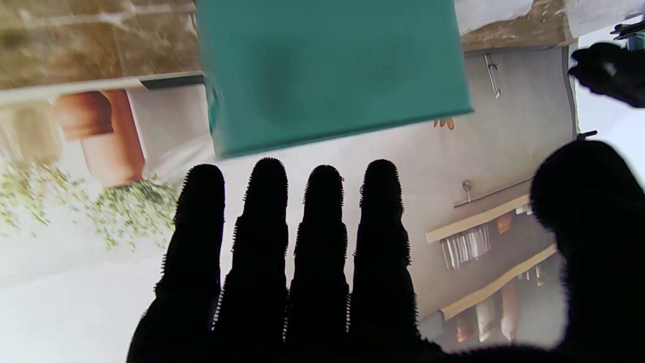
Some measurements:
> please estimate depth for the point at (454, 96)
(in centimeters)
24.0
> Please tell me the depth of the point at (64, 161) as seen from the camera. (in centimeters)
42.3
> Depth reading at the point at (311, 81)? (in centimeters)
18.7
